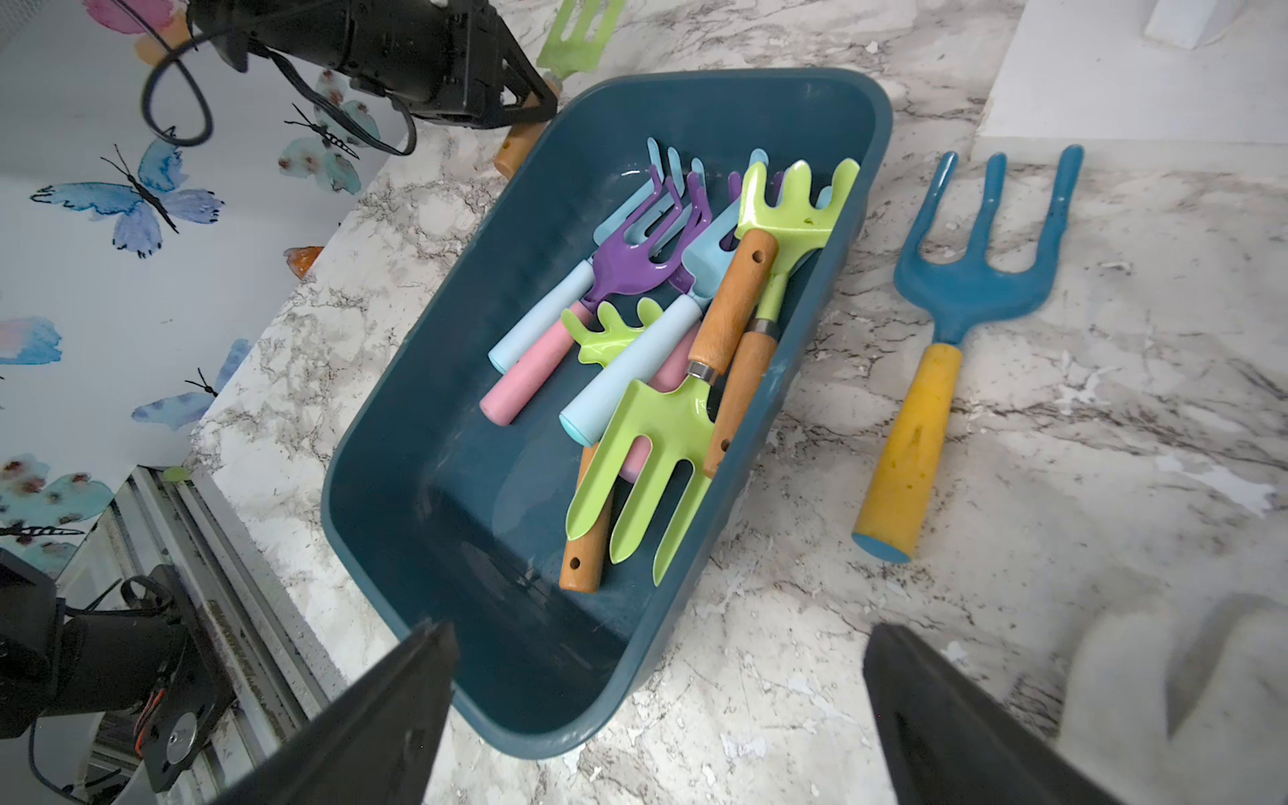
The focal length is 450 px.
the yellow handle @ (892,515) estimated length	10.1 cm
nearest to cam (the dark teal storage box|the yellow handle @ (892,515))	the yellow handle
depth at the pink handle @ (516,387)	30.8 cm
